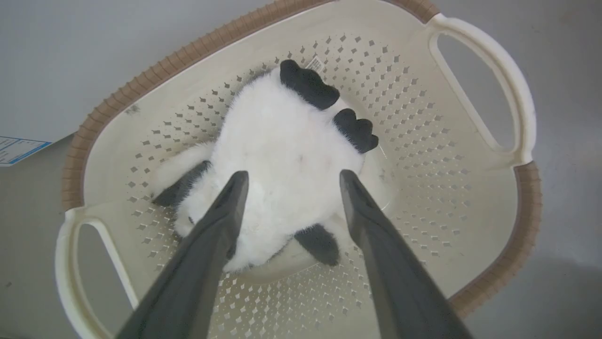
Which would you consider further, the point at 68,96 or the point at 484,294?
the point at 68,96

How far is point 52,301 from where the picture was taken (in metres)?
0.321

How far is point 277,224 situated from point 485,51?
19.7 cm

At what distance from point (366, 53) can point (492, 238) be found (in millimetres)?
188

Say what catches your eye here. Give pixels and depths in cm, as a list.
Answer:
- basket (140, 79): 16.8 cm

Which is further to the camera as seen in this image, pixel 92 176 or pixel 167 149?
pixel 167 149

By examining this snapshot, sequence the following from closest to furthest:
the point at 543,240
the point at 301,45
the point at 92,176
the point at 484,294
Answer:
the point at 484,294 < the point at 92,176 < the point at 301,45 < the point at 543,240

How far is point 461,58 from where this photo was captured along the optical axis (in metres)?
0.317

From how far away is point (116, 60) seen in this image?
0.221 m

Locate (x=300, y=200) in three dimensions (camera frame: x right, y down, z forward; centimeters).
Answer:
(0.2, 3.1, 19.2)

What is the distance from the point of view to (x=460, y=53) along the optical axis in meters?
0.318

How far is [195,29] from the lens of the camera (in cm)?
22.4

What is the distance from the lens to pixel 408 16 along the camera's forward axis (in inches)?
6.78

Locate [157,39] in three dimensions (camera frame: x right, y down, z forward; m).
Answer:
(-0.135, -0.120, 0.217)

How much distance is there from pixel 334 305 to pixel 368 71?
229 mm

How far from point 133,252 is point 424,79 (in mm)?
280

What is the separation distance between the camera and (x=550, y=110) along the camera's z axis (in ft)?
1.001

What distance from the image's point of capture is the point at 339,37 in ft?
0.681
